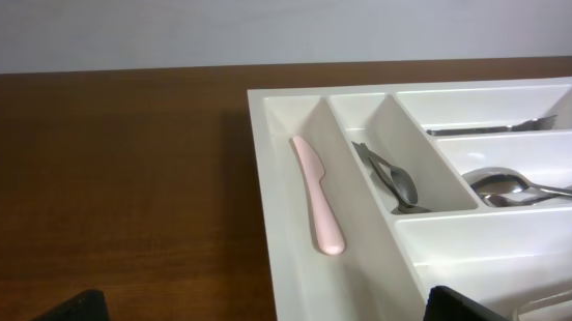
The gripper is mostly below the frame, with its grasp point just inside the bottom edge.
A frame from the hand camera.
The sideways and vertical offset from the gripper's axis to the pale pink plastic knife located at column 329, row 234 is 5 cm to the right and 10 cm down.
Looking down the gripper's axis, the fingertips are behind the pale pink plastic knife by 18 cm.
